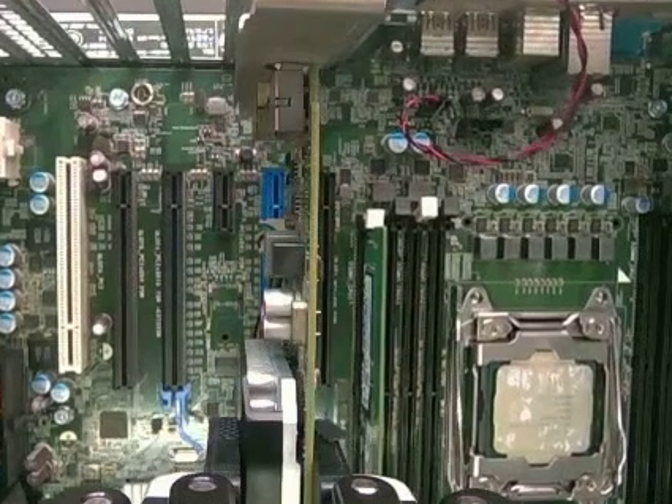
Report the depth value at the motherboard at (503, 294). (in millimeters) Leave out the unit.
266
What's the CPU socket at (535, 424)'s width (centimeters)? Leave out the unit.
7.6
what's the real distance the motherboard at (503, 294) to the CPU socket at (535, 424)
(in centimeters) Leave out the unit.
5.7
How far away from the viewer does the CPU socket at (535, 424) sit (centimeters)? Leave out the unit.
26.4
